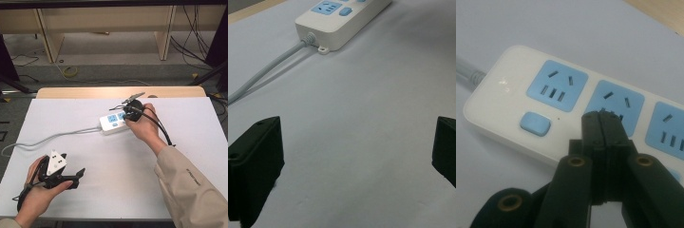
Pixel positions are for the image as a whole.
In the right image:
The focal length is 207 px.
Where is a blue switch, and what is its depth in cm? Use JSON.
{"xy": [535, 124], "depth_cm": 13.1}
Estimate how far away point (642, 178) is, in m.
0.063
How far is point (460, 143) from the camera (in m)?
0.153
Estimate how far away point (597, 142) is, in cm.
8.0
